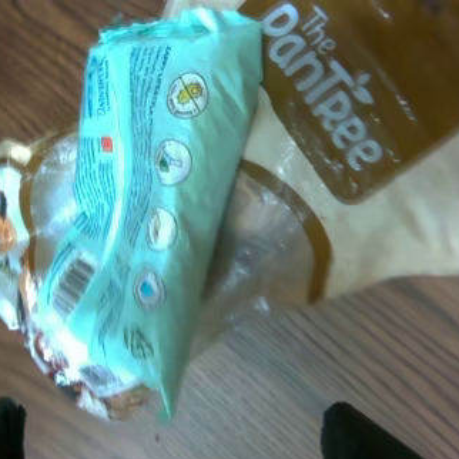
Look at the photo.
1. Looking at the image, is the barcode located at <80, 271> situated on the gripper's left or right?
Left
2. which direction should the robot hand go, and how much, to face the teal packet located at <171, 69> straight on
4 mm to the left; 64 mm up
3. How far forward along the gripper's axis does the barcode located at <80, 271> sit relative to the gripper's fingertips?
Around 85 mm
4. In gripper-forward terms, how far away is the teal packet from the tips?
Around 72 mm
